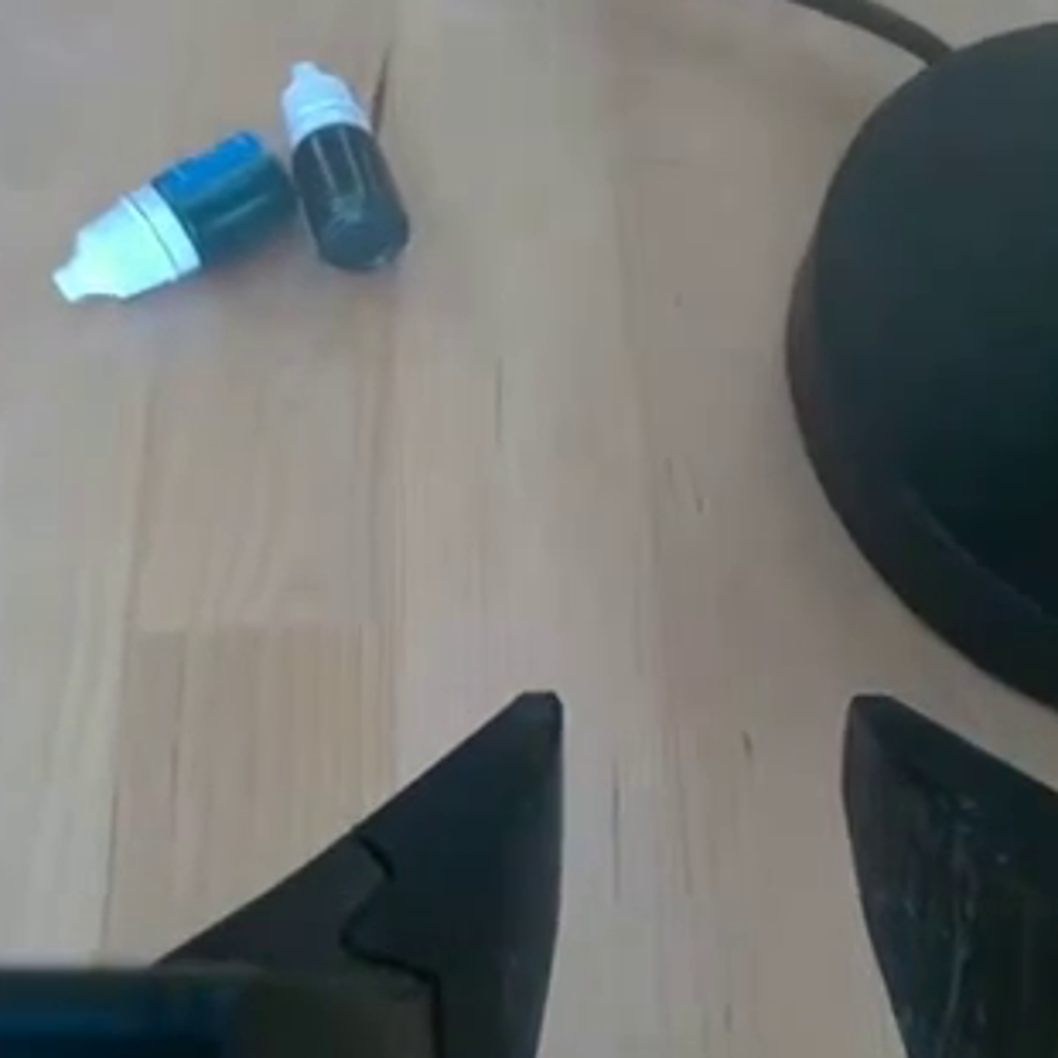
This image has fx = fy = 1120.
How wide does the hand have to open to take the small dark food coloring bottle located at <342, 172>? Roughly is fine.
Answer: 2 cm
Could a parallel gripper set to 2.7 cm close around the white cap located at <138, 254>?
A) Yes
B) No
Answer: A
